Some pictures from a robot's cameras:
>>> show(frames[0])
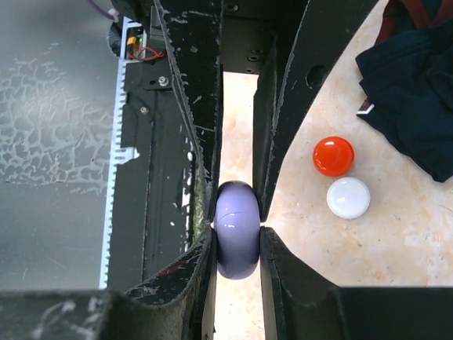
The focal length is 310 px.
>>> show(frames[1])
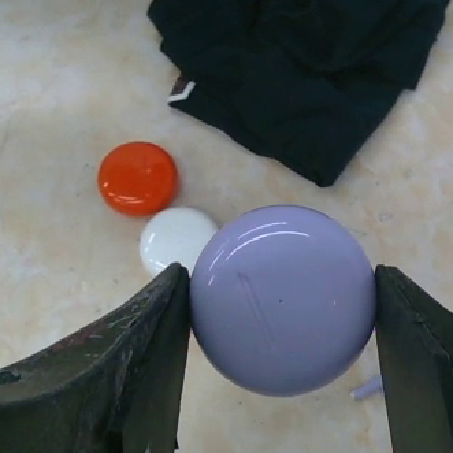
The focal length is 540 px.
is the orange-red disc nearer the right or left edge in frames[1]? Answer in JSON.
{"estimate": "left"}
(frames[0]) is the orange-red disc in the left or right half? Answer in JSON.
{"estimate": "right"}
